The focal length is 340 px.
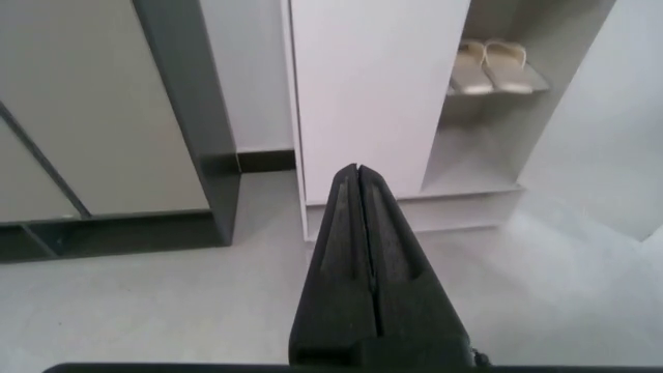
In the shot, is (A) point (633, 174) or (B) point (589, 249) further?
(B) point (589, 249)

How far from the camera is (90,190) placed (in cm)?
60.5

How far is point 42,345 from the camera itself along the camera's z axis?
0.62 metres

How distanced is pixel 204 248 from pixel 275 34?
492 millimetres

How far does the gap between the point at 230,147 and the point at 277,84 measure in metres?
0.20

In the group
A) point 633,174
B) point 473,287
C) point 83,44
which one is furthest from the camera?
point 473,287

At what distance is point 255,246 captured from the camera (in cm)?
77.5

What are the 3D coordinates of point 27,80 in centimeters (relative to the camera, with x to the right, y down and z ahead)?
(-41.5, -15.2, 45.4)

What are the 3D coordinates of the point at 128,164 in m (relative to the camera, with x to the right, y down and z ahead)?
(-0.347, -0.048, 0.573)

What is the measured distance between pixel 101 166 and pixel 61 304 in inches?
13.08

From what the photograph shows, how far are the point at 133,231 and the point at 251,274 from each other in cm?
28.2

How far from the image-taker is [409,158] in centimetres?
62.5

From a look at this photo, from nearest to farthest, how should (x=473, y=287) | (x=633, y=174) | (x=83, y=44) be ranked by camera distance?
(x=83, y=44)
(x=633, y=174)
(x=473, y=287)

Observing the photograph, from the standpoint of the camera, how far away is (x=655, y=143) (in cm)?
52.3

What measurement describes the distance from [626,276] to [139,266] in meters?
1.06

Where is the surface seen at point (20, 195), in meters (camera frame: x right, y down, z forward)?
(-0.556, 0.006, 0.594)

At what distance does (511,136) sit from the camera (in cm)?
73.3

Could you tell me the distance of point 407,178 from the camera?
66.3 cm

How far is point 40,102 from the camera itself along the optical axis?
0.48 meters

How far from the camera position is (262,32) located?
693 mm

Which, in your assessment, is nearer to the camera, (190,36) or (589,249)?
(190,36)

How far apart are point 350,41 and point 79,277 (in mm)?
737
